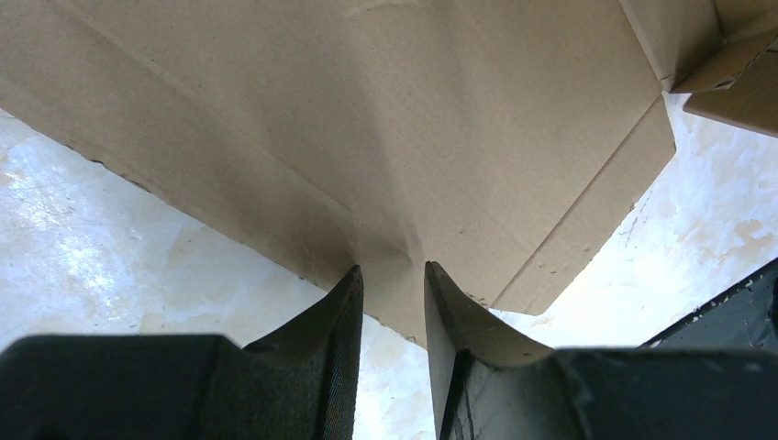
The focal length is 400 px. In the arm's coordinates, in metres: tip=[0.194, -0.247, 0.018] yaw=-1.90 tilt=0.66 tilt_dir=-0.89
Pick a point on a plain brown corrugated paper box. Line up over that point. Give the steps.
Plain brown corrugated paper box: pixel (384, 135)
Where the gripper would land: (387, 263)
Error right in the picture ≈ -0.002 m
Error up in the picture ≈ 0.050 m
Picture right, in the arm's axes = (cos(yaw), sin(yaw)) = (cos(-1.90), sin(-1.90)) = (-0.323, -0.946)
Picture up, in the arm's axes = (-sin(yaw), cos(yaw)) = (0.946, -0.323)
Move = error right × picture right + error up × picture up = -0.002 × (-0.323, -0.946) + 0.050 × (0.946, -0.323) = (0.048, -0.014) m
New position = tip + move = (0.194, -0.247) + (0.048, -0.014) = (0.242, -0.261) m
Distance to move = √(0.048² + (-0.014)²) = 0.050 m
Lined up before moving (within 0.02 m)? 0.050 ≥ 0.02, so no
